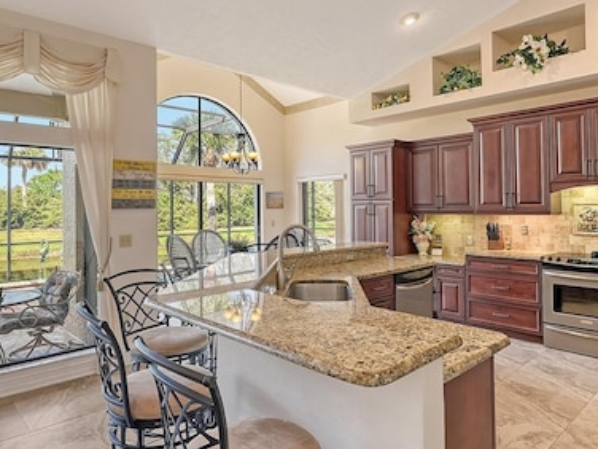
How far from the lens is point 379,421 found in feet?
4.41

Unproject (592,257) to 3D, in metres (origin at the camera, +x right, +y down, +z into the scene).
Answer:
(2.84, 0.31, 4.18)

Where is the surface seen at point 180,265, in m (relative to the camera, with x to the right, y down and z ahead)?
(-1.82, 0.61, 6.98)

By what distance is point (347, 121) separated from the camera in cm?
741

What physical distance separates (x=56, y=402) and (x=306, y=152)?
583 cm

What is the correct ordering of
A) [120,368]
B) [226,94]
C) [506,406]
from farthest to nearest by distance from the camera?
[226,94] > [506,406] > [120,368]

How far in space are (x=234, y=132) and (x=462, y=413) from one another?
24.8ft

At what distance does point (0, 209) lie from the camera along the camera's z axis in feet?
12.2

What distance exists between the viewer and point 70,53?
367 centimetres

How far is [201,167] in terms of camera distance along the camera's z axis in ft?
25.2

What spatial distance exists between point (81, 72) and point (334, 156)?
4.66 metres

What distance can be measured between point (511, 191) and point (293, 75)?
9.27 ft

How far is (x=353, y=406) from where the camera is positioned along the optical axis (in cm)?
144

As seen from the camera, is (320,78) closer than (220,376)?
No

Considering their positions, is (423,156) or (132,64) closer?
(132,64)

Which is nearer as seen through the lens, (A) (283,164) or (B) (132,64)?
(B) (132,64)

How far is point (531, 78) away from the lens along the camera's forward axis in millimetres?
4438

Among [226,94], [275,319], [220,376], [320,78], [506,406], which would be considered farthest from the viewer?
[226,94]

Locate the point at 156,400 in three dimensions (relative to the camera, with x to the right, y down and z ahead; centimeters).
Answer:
(-57, 71, 186)

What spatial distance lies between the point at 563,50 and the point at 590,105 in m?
0.68

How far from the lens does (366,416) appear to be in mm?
1395

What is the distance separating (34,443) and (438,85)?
5287 millimetres

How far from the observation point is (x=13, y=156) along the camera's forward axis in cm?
374
